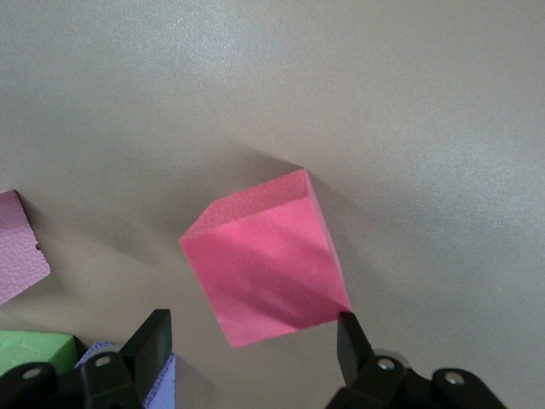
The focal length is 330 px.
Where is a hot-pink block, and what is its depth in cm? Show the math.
Pixel: (260, 251)
Edges: (202, 285), (330, 240)
Size in the image = sqrt((330 - 202)^2 + (285 - 240)^2) = 136 px
Real size ≈ 6.0 cm
Distance = focal length * real size / size in the image = 330 * 6.0 / 136 = 14.6 cm
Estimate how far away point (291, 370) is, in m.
0.23
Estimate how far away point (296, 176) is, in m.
0.18
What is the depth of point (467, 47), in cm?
16.7
